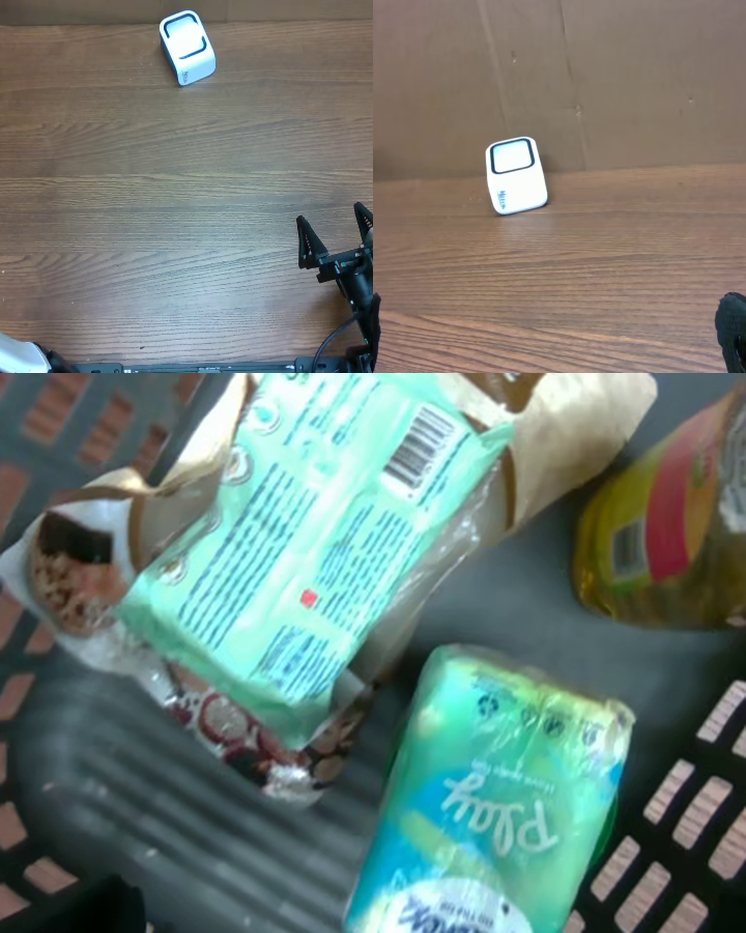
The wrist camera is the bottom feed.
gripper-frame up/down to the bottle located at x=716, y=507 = 0.054 m up
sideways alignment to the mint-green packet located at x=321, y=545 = 0.029 m left
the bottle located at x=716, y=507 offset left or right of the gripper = 0.067 m right
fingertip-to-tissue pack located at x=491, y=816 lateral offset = 0.018 m right
